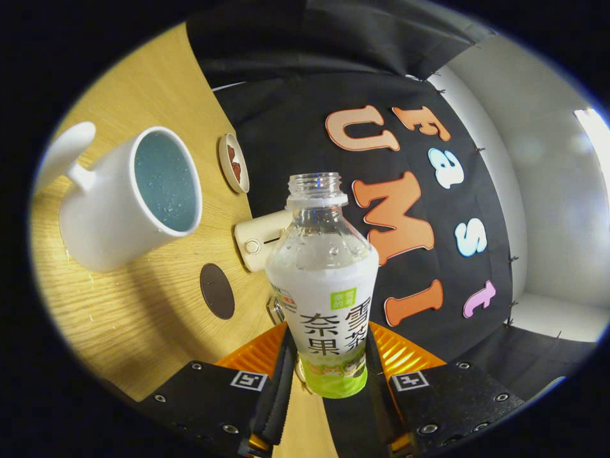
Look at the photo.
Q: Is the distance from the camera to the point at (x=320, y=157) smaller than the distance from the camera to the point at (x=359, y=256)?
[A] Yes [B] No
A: B
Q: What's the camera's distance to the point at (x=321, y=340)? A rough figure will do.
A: 4 inches
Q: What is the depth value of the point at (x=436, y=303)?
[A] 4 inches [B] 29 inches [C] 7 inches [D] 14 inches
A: B
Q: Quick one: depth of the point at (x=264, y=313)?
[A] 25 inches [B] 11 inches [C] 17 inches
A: C
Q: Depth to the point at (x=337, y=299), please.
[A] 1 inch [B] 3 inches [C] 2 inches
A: B
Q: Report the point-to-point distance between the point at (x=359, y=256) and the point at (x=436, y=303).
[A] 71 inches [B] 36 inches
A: B
